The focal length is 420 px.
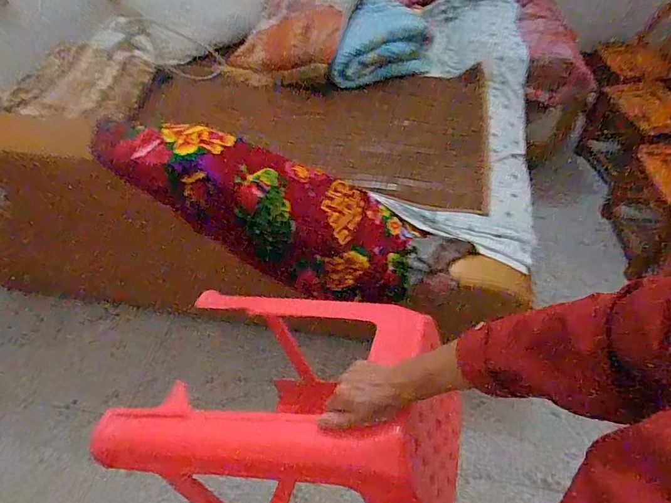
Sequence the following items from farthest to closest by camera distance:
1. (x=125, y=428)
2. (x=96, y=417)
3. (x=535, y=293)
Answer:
(x=96, y=417)
(x=535, y=293)
(x=125, y=428)

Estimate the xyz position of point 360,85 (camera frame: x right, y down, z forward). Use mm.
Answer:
(108, -724, 1848)

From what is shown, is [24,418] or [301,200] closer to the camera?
[301,200]

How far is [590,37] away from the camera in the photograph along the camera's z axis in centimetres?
165.6

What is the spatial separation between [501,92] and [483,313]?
1.004 metres

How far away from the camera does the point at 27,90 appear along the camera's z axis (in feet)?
4.993

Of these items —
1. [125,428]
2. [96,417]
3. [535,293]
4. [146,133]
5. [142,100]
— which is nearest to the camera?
[125,428]

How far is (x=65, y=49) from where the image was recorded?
165.3 centimetres

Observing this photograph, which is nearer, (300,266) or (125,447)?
(125,447)

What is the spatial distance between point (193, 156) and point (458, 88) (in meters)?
1.123

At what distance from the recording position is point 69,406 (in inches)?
57.35

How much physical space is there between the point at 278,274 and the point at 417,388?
0.710m

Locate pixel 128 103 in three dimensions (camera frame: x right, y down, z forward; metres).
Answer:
(-0.851, -0.609, 1.738)

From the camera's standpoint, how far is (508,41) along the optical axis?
1.975 metres

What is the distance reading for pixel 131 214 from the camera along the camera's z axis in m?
1.169

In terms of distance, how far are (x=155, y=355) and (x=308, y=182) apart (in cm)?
87.8

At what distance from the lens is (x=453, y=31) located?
83.95 inches

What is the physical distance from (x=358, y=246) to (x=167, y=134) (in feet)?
1.854

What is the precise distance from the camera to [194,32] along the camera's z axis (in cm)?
197.0

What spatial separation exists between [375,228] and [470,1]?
1467 millimetres

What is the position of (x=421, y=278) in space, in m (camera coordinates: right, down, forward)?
(0.231, 0.073, 1.133)

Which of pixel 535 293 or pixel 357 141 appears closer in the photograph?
pixel 535 293

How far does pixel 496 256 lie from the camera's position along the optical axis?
119.1cm
